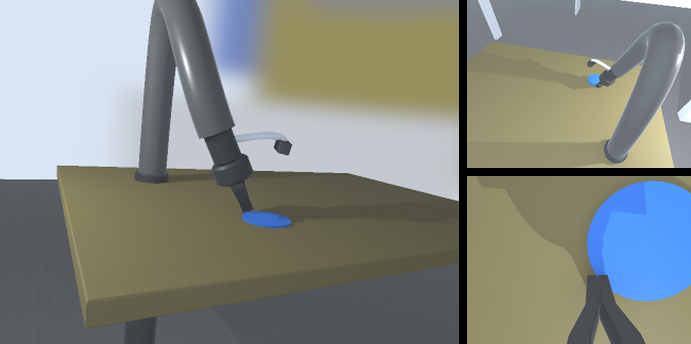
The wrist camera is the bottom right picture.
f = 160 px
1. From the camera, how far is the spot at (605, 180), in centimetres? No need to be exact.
11 cm
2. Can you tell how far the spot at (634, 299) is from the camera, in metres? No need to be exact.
0.13 m
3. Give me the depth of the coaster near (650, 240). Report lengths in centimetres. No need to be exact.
12 cm
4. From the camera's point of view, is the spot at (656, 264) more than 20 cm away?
no
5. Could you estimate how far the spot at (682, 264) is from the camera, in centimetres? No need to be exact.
12 cm
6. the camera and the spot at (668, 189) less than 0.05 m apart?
no
